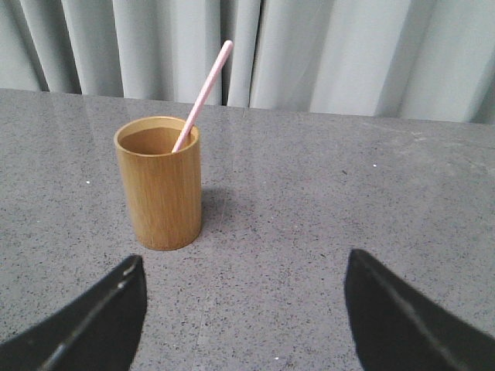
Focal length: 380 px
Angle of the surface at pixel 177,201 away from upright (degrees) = 2
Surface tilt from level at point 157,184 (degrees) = 89
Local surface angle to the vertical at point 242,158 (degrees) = 90
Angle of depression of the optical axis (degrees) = 38
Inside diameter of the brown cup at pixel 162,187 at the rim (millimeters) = 75
